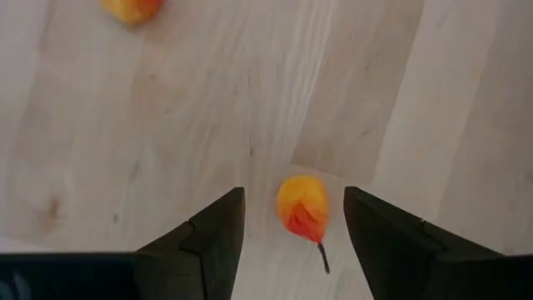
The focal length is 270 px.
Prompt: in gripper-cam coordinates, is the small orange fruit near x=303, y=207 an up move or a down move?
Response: down

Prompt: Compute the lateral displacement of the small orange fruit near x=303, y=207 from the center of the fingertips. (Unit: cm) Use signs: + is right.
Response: 0.6

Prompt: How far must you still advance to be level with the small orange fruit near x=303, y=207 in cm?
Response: 1.2

